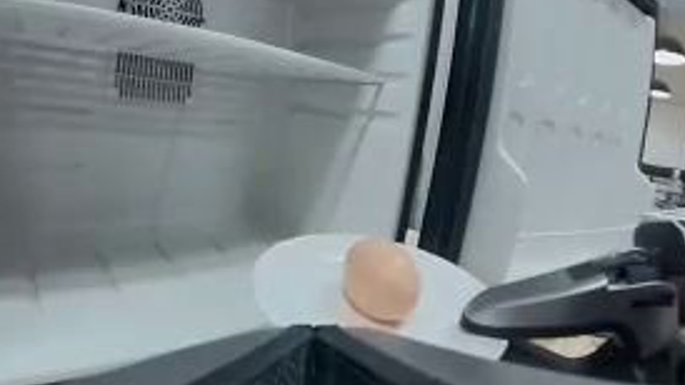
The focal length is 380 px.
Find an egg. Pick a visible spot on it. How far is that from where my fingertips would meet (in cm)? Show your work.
Where the fingertips would meet: pixel (326, 321), depth ≈ 11.0 cm
Egg: pixel (381, 273), depth ≈ 20.5 cm
Ahead = object depth − fingertip depth = 20.5 − 11.0 = 9.5 cm
Right of the fingertips ≈ 3.8 cm
Down from the fingertips ≈ 1.8 cm
Straight-line distance = √(ahead² + right² + down²) = √(9.5² + 3.8² + 1.8²) = 10.4 cm
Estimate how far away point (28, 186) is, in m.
0.329
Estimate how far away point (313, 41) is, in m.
0.464
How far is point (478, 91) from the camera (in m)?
0.325
